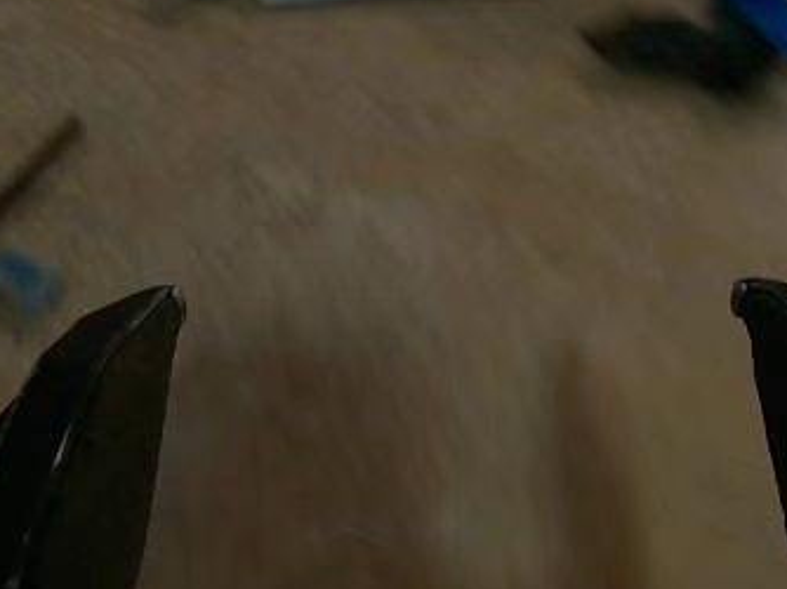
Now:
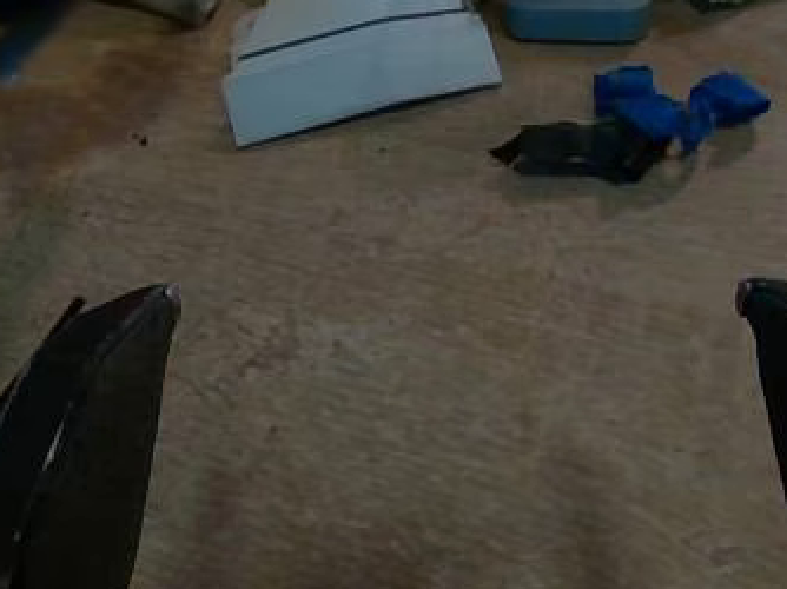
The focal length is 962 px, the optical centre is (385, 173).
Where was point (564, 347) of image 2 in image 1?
[630, 277]
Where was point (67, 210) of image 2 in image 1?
[74, 10]
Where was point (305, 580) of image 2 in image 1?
[297, 492]
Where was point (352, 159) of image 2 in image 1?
[414, 9]
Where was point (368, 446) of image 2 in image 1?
[390, 351]
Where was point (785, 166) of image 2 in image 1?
out of view
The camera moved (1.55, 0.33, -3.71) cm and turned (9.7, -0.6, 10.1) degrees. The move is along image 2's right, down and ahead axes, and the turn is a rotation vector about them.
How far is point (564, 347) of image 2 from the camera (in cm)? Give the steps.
Same point in image 1: (630, 277)
Lens distortion: small
Corrected for the turn = (630, 277) rotated by (-9.7, 0.6, -10.1) degrees = (678, 398)
Disparity in x = 678 − 564 = 114 px
Pixels from centre = 678 − 385 = 293 px
Depth = (focal length × move right − pixels from centre × move ahead) ÷ disparity = (962 × 1.55 − 293 × (-3.71)) ÷ 114 = (1491.1 − (-1087.03)) ÷ 114 = 2578.13 ÷ 114 = 22.6 cm
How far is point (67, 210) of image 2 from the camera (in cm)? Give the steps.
Same point in image 1: (74, 10)
Lens distortion: small
Corrected for the turn = (74, 10) rotated by (-9.7, 0.6, -10.1) degrees = (79, 229)
Disparity in y = 229 − 210 = 19 px
Pixels from centre = 229 − 173 = 56 px
Depth = (focal length × move down − pixels from centre × move ahead) ÷ disparity = (962 × 0.33 − 56 × (-3.71)) ÷ 19 = (317.46 − (-207.76)) ÷ 19 = 525.22 ÷ 19 = 27.6 cm
